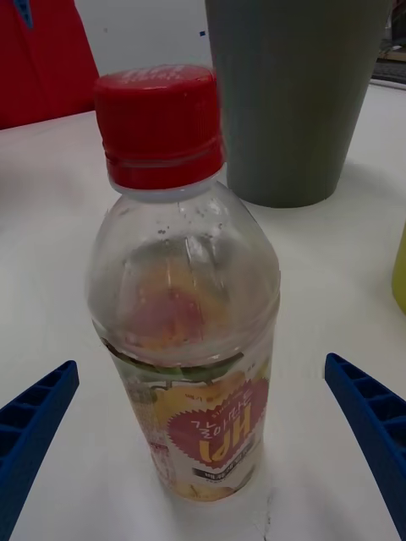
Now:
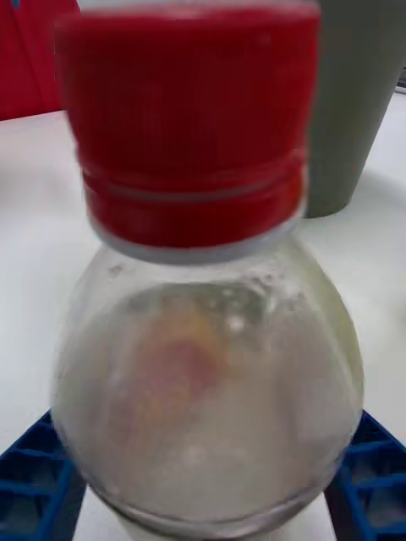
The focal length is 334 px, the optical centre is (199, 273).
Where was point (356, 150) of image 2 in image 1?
[336, 143]
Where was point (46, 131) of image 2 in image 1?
[54, 137]
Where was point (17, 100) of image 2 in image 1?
[26, 109]
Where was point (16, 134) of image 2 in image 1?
[26, 142]
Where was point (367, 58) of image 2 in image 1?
[337, 61]
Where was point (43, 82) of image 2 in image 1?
[50, 92]
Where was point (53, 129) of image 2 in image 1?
[61, 136]
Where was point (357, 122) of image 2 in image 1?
[334, 118]
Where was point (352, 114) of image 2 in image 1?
[328, 111]
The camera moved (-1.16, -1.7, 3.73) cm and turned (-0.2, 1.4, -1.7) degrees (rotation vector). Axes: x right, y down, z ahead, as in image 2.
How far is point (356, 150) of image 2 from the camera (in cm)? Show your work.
Match in image 1: (336, 143)
Lens distortion: small
Corrected for the turn = (336, 143) rotated by (0.2, -1.4, 1.7) degrees = (330, 147)
Shift in x = 330 - 356 = -26 px
Pixels from centre = 330 - 199 = 131 px
Depth = (focal length × move right - pixels from centre × move ahead) / shift = (334 × (-1.16) - 131 × 3.73) / (-26) = (-387.44 - 488.63) / (-26) = -876.07 / (-26) = 33.7 cm
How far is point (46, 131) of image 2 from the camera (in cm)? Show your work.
Match in image 1: (54, 137)
Lens distortion: small
Corrected for the turn = (54, 137) rotated by (0.2, -1.4, 1.7) degrees = (48, 130)
Shift in x = 48 - 46 = 2 px, too small to triangulate
Depth ≈ 67.2 cm
